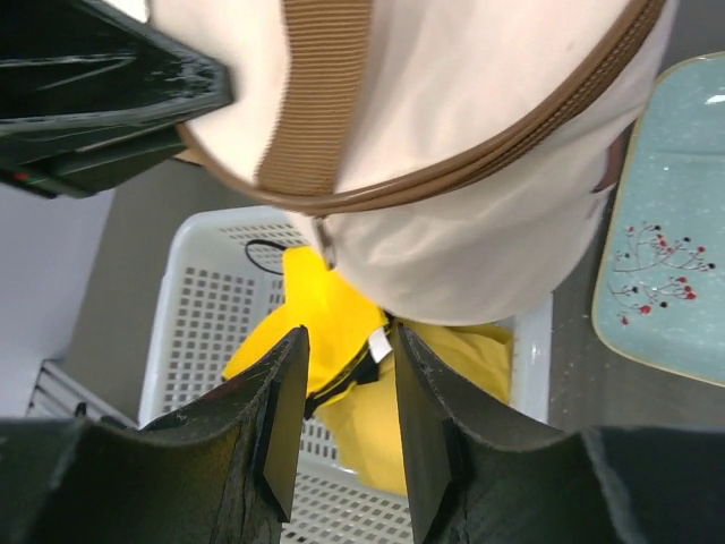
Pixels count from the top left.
Tool tip moves 3 centimeters along its heading. Still short of the brown zipper afterwards? Return a boolean. -> false
Distance from the jaw tips to the bag seen at <432, 136> along the approach axis? I need it in centimetres. Round it. Use a full sentence. -> In the gripper's forward direction, the gap from the tips to the bag seen at <432, 136> measures 2 centimeters.
Compared with the jaws, is the bag seen at <432, 136> on the left or the right? Use a full sentence. -> Horizontally, the bag seen at <432, 136> is offset from the gripper to the right.
Tell me the along-axis distance from the gripper's tips to the brown strap seen at <329, 31>. I need it in centimetres. Round it. Use a full sentence. -> The brown strap seen at <329, 31> lies ahead of the gripper tips, along the gripper axis, by 4 centimeters.
